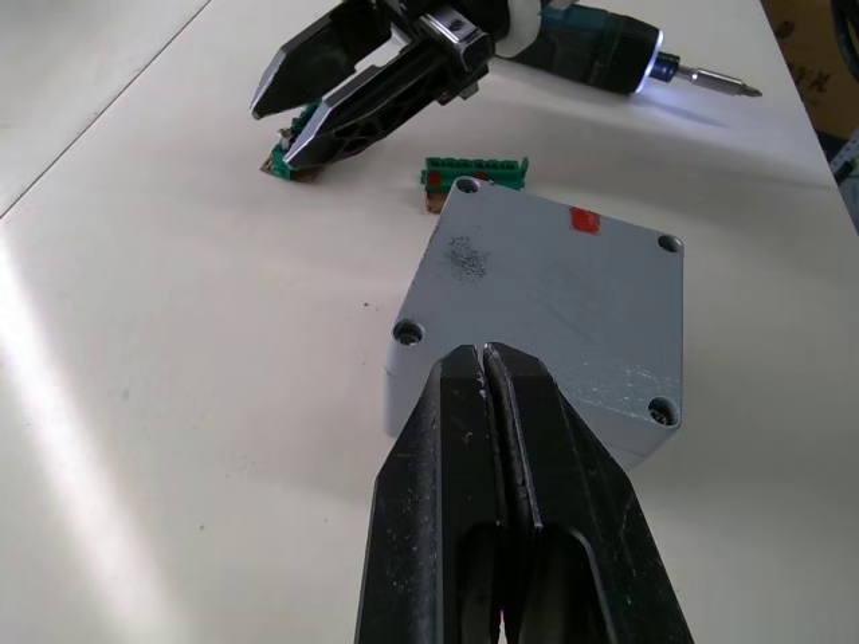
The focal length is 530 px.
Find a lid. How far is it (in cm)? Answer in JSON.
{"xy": [564, 302], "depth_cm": 15.1}
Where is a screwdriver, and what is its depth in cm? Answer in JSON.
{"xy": [591, 51], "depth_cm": 29.5}
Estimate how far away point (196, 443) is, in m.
0.174
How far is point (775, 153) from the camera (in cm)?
29.9
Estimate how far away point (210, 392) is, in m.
0.185
